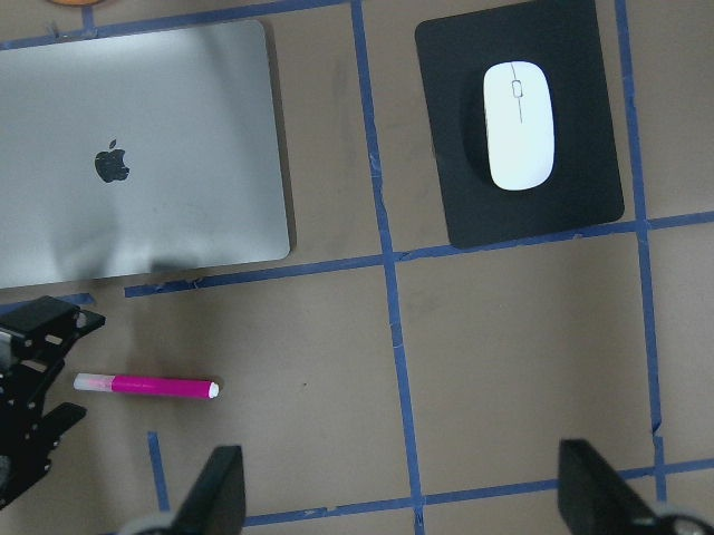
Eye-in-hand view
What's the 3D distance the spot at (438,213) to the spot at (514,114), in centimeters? 10.8
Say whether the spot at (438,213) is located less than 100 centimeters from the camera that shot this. Yes.
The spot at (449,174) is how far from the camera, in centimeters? 47.9
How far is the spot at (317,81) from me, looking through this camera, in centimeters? 47.2
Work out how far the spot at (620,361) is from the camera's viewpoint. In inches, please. 19.4
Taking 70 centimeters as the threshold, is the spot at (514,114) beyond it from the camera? No.
